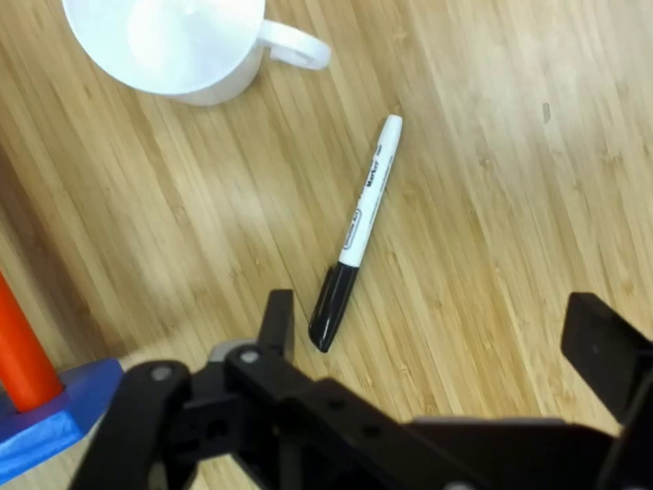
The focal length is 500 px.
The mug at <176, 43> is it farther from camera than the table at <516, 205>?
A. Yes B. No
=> B.
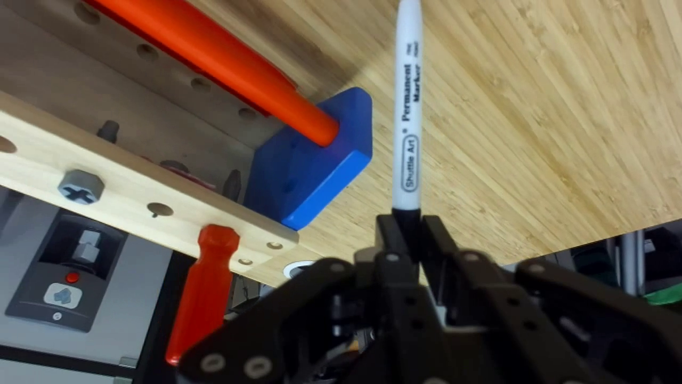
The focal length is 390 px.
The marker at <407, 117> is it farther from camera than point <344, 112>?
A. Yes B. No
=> B.
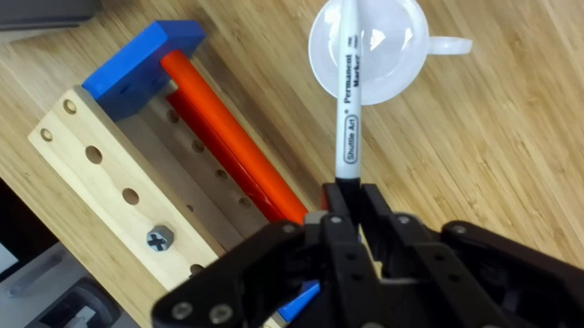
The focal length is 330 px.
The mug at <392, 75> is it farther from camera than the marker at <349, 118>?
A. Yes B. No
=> A.
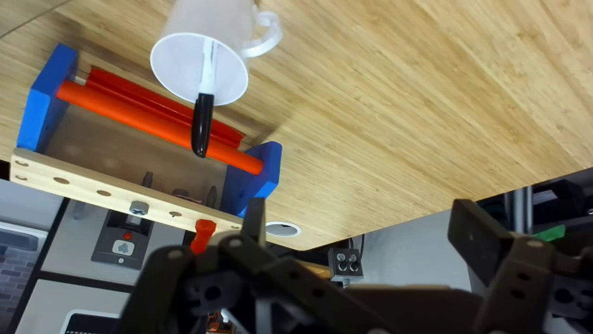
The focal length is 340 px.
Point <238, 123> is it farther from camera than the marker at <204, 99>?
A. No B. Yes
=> B.
